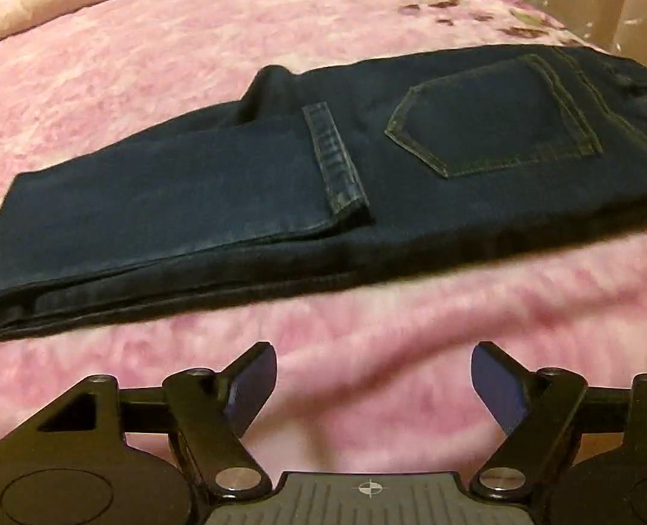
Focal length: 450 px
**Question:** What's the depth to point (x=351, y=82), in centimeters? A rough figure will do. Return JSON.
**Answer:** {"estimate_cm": 36}

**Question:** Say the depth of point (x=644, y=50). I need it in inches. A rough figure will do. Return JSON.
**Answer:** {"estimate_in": 31}

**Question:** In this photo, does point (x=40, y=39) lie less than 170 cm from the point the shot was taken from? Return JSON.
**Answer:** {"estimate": true}

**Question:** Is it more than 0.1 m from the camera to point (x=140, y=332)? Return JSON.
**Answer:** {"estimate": true}

